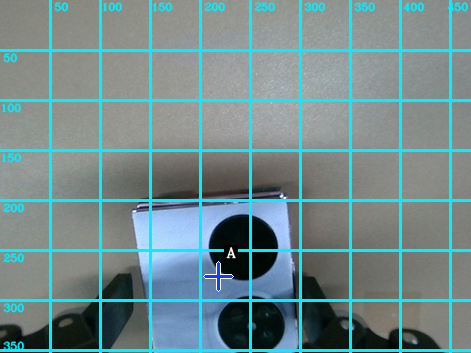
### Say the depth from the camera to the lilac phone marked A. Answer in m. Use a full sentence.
The camera is separated from the lilac phone marked A by 0.14 m.

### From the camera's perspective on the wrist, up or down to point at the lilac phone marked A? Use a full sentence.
As shown by the wrist cam, the gripper reaches the lilac phone marked A in aim by moving up.

